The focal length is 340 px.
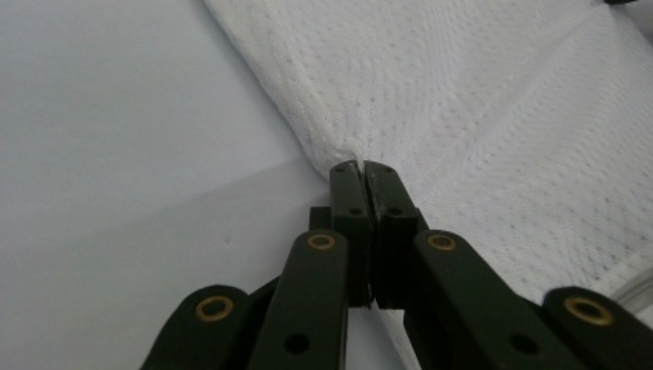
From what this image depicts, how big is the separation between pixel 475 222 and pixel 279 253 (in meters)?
0.092

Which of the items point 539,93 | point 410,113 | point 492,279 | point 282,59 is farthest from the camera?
point 539,93

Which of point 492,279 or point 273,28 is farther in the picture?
point 273,28

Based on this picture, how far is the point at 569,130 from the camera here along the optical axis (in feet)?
0.654

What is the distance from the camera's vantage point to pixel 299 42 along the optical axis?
0.463 ft

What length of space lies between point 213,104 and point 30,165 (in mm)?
58

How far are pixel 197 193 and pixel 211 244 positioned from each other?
18 millimetres

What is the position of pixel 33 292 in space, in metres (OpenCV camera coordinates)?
(-0.080, 0.029, 0.090)

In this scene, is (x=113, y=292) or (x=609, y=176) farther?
(x=609, y=176)

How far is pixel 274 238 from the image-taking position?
117mm

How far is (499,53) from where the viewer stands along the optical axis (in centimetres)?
20.0

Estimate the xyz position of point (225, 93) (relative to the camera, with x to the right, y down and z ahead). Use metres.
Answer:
(-0.039, -0.035, 0.129)

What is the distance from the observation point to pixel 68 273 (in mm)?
95

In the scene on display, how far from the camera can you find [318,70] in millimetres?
141

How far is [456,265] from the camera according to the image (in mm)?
66

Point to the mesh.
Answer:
(476,99)

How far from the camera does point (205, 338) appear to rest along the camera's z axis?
0.174 ft

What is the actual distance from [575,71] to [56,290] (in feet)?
0.964
